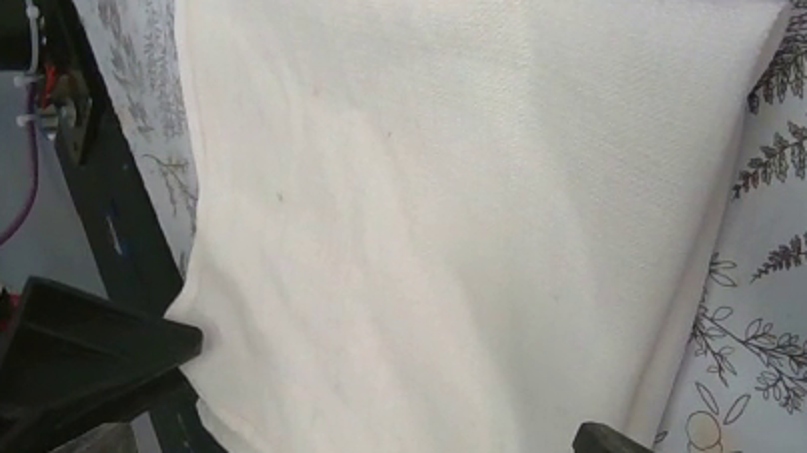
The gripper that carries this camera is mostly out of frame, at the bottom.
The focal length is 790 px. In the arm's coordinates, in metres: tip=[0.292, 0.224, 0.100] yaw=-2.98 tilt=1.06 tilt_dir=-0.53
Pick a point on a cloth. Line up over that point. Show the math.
Cloth: at (463, 139)
Where the gripper would land: (605, 370)
Error right in the image ≈ -0.054 m
Error up in the image ≈ 0.053 m
Image right, in the arm's axes = (cos(yaw), sin(yaw)) = (cos(-2.98), sin(-2.98)) = (-0.987, -0.161)
Image up, in the arm's axes = (-sin(yaw), cos(yaw)) = (0.161, -0.987)
Move = error right · image right + error up · image up = -0.054 · (-0.987, -0.161) + 0.053 · (0.161, -0.987) = (0.062, -0.044) m
Goal = tip + move = (0.292, 0.224) + (0.062, -0.044) = (0.354, 0.180) m
Length of the move = √(0.062² + (-0.044)²) = 0.076 m
Lined up already (within 0.02 m)? 0.076 ≥ 0.02, so no
